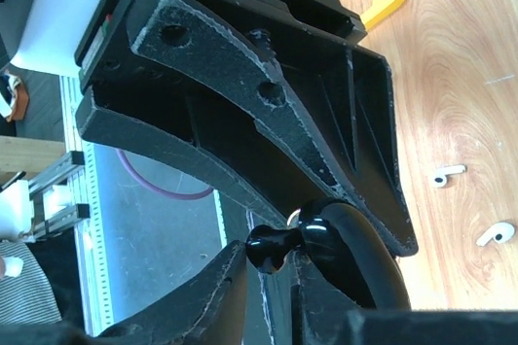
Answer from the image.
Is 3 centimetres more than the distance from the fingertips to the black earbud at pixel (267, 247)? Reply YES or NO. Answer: YES
